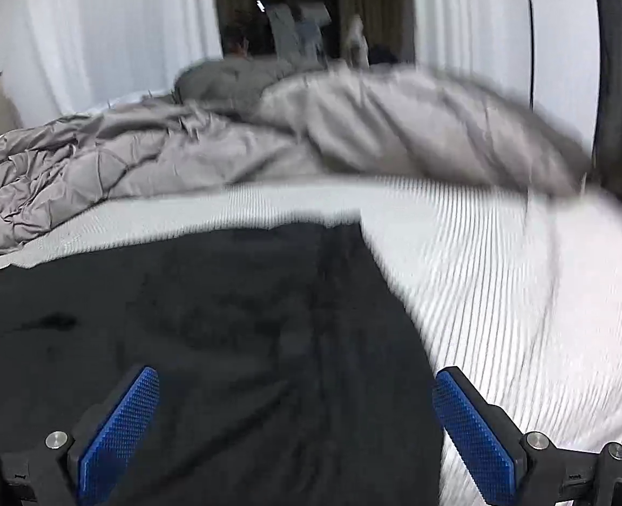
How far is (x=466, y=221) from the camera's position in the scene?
439mm

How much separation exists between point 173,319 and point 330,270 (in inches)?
6.25

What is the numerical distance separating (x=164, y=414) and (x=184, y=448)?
33 mm

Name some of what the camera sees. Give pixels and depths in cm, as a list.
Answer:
- pants [227, 337]: 26.3 cm

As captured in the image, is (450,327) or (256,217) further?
(256,217)

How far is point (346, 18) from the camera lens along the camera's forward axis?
3.268 m

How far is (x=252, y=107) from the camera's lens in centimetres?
66.8

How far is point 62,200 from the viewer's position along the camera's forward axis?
63.3 cm

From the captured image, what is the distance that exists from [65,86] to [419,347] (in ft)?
6.930

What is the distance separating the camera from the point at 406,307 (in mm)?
283

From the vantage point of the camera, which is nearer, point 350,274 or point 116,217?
point 350,274

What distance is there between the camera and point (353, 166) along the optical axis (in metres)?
0.586

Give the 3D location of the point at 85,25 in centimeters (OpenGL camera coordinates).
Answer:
(-120.5, 130.5, -118.9)

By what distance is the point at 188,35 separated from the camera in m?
1.365

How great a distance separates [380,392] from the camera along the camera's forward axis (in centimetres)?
20.0

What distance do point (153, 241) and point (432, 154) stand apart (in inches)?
17.84

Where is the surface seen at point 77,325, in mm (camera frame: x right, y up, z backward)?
(-221, -66, -253)
